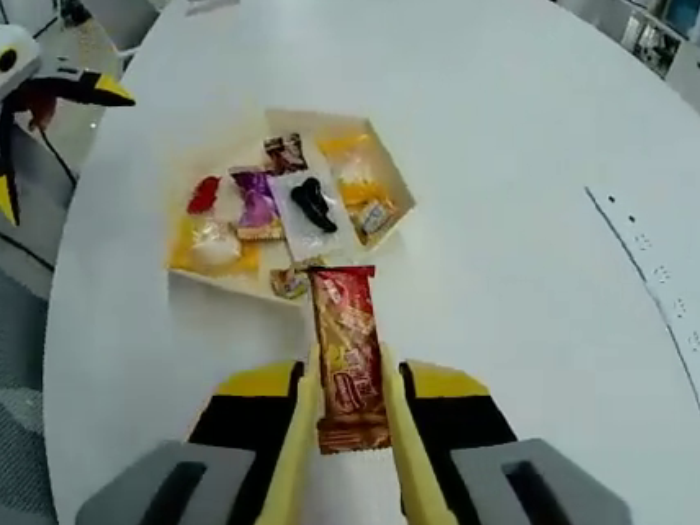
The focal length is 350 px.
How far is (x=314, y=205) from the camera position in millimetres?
272

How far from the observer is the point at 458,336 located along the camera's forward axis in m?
0.242

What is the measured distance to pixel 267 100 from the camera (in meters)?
0.387

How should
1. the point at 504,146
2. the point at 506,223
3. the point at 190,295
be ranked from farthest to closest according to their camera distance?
the point at 504,146 > the point at 506,223 > the point at 190,295

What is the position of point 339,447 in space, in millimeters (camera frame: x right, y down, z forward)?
(-4, 67, 112)

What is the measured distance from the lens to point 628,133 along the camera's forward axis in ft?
1.218

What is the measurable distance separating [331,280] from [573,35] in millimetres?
878

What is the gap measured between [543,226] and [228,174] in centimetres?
30.7

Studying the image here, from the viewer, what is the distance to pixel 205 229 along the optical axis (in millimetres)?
246

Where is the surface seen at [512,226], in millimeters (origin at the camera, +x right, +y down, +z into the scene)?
(148, -29, 289)

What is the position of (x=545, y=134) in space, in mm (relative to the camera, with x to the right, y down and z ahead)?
(244, -151, 357)

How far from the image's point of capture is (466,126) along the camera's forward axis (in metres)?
0.359

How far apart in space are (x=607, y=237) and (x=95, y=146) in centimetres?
62.9

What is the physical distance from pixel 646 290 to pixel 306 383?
341 millimetres

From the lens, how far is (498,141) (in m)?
0.348

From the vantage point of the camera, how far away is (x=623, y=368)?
0.703 ft

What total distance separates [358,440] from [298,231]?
185mm

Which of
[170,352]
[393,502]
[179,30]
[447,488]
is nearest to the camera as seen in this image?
[447,488]

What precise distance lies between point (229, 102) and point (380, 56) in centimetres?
23.3

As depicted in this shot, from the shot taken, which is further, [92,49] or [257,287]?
[92,49]

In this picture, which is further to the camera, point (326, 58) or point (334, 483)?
point (326, 58)

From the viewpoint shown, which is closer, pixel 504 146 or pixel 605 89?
pixel 504 146

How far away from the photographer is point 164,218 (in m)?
0.296
